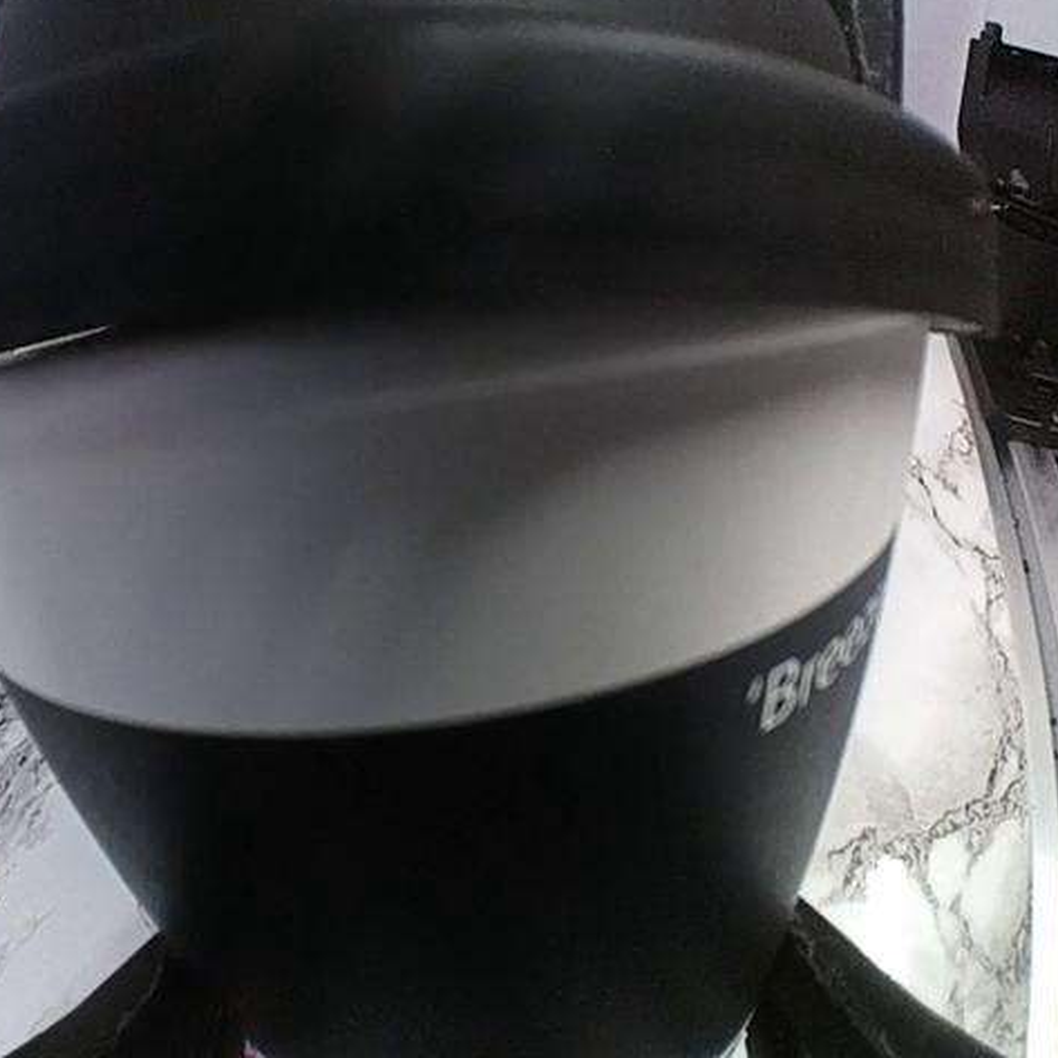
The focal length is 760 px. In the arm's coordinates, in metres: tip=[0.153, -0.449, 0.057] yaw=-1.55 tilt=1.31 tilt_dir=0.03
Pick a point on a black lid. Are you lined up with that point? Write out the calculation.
Black lid: at (370, 164)
Where the gripper would land if it went straight down: (493, 929)
Offset right in the picture ~ -0.001 m
Offset up in the picture ~ -0.003 m
Picture right, in the arm's axes = (cos(yaw), sin(yaw)) = (cos(-1.55), sin(-1.55)) = (0.021, -1.000)
Picture up, in the arm's axes = (-sin(yaw), cos(yaw)) = (1.000, 0.021)
Move = offset right * picture right + offset up * picture up = -0.001 * (0.021, -1.000) + (-0.003) * (1.000, 0.021) = (-0.003, 0.001) m
Goal = tip + move = (0.153, -0.449) + (-0.003, 0.001) = (0.150, -0.448) m
Length of the move = sqrt((-0.003)**2 + 0.001**2) = 0.003 m
Lined up (within 0.02 m)? 0.003 < 0.02, so yes
